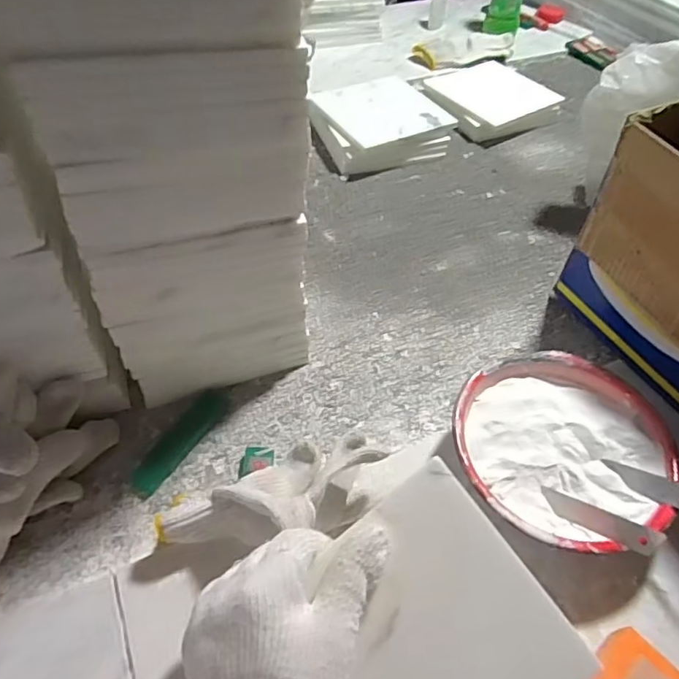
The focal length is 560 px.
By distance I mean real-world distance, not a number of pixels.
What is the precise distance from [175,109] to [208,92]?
2.2 cm

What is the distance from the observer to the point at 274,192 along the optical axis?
38.2 centimetres

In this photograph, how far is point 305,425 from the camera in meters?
0.50

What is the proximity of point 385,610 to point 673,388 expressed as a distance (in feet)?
1.10

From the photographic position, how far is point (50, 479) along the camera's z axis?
1.419 ft

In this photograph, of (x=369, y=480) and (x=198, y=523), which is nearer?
(x=198, y=523)

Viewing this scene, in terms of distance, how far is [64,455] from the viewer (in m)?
0.45

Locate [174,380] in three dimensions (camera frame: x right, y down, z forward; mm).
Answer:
(-145, 35, 496)

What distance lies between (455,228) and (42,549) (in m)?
0.53

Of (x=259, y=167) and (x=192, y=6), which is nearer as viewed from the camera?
(x=192, y=6)

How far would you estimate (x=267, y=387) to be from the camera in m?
0.53

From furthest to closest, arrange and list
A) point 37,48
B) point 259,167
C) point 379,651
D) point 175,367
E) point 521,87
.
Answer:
point 521,87
point 175,367
point 259,167
point 379,651
point 37,48

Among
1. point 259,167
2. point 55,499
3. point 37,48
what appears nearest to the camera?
point 37,48

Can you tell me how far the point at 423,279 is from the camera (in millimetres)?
621

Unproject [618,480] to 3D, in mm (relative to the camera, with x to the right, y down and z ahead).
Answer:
(213, 107, 423)

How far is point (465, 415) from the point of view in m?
0.44

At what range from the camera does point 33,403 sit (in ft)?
1.40

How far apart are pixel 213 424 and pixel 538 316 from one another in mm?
350

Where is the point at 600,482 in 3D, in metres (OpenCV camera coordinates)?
(0.201, 0.109, 0.426)

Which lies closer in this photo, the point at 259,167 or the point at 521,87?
the point at 259,167

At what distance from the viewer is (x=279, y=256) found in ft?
1.41

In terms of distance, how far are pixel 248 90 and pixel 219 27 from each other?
0.120ft

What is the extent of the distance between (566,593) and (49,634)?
0.36 metres
